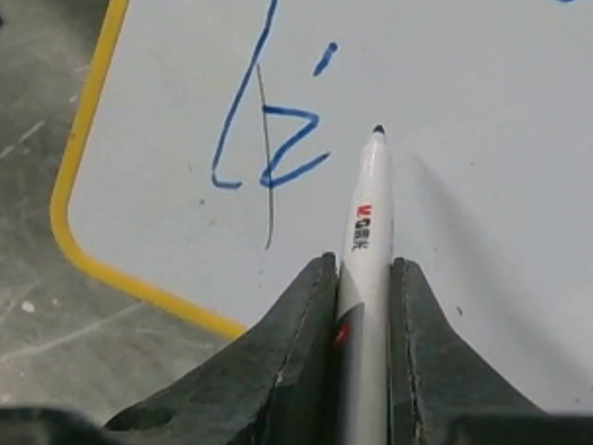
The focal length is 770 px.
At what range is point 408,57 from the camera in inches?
8.79

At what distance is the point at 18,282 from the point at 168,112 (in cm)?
27.1

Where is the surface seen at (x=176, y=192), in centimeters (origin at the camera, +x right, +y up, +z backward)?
(-3.8, 1.0, -25.1)

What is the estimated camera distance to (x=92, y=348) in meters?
0.468

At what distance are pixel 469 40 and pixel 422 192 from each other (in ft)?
0.154

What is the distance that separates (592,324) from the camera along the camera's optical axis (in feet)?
0.719

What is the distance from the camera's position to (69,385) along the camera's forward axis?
464 mm

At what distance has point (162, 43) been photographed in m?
0.244

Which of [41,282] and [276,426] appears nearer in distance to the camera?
[276,426]

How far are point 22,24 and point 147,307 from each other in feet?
0.676

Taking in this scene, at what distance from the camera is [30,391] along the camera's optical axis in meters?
0.463

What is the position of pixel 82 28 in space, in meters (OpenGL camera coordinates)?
(-0.139, 0.128, -0.517)

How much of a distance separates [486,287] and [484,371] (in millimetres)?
140

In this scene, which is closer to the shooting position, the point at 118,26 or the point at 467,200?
the point at 467,200

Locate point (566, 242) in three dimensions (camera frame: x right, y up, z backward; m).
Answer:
(0.079, -0.006, -0.218)

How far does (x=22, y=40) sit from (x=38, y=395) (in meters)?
0.225

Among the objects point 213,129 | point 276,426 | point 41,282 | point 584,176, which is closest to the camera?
point 276,426

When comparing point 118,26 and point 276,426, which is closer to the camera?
point 276,426

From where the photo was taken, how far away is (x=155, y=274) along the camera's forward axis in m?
0.257

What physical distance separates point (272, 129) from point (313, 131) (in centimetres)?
1.3

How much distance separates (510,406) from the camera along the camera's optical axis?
80mm

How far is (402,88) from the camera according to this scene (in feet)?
0.739

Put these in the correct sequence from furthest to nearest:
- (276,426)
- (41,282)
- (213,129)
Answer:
(41,282) → (213,129) → (276,426)
